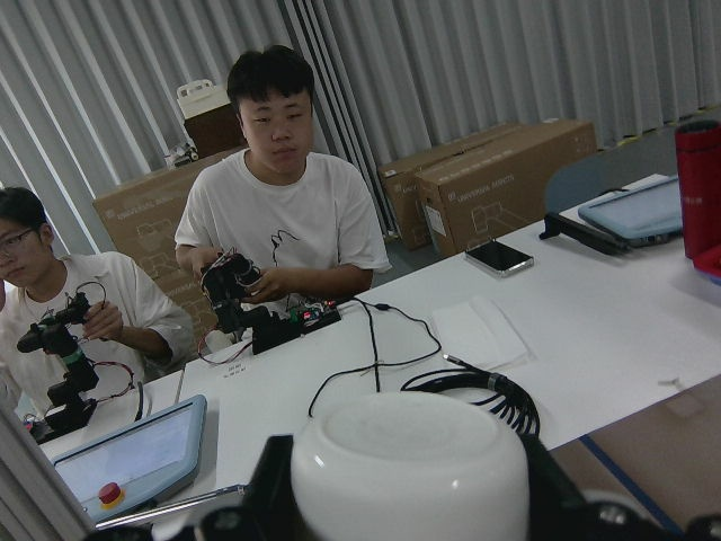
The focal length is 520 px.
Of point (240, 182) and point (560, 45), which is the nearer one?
point (240, 182)

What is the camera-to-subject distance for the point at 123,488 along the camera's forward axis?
77.8 cm

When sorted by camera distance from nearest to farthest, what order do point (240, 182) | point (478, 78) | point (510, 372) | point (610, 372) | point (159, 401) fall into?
point (610, 372), point (510, 372), point (159, 401), point (240, 182), point (478, 78)

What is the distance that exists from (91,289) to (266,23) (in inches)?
84.58

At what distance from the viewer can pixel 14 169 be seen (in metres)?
2.909

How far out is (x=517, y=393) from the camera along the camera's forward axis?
2.370ft

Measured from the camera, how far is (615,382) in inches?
27.62

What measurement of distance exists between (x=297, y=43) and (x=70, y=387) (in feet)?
8.283

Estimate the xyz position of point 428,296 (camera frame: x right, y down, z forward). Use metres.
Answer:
(0.135, 0.054, 1.078)

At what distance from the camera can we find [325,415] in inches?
5.43

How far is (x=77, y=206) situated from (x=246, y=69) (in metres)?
2.359

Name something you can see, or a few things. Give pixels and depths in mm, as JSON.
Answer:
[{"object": "white desk", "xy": [608, 328], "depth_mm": 807}]

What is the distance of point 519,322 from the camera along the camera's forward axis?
0.893 metres

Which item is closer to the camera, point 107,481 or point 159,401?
point 107,481

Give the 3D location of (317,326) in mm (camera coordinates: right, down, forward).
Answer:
(-97, 118, 1112)

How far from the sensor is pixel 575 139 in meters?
2.791

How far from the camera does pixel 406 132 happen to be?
341.5 cm

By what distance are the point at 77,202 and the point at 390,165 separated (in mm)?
1889
